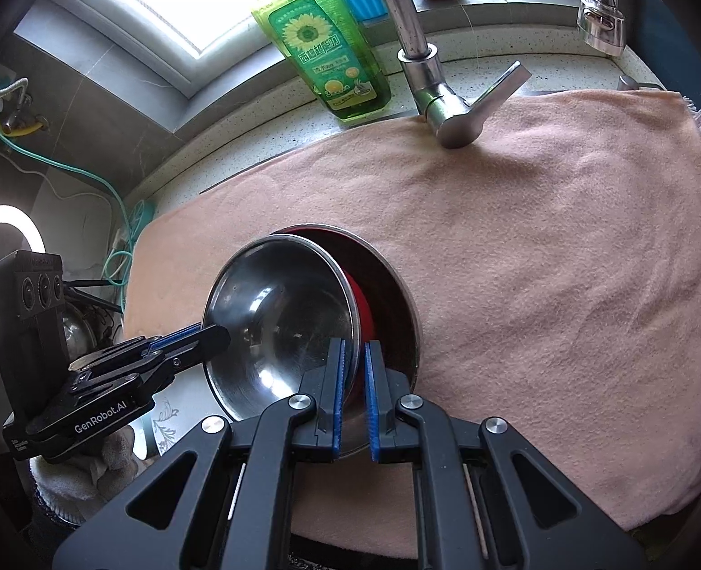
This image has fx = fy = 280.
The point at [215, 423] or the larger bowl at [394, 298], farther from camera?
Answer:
the larger bowl at [394, 298]
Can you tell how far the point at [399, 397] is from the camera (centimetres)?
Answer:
approximately 8.4 cm
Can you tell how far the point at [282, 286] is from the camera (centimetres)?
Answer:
approximately 17.8 cm
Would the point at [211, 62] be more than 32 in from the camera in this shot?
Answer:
no
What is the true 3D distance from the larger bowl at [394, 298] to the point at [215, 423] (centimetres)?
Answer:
approximately 9.5 cm
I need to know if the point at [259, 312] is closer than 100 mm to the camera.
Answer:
no
